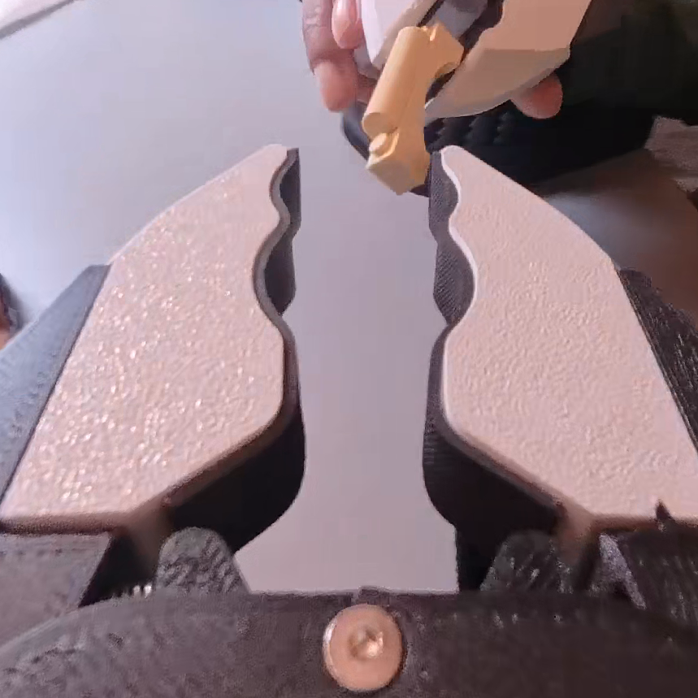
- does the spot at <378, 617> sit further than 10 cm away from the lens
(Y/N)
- N.
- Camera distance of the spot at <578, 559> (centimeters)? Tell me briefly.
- Around 7.0 cm.
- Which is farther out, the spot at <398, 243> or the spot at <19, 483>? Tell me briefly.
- Probably the spot at <398, 243>.
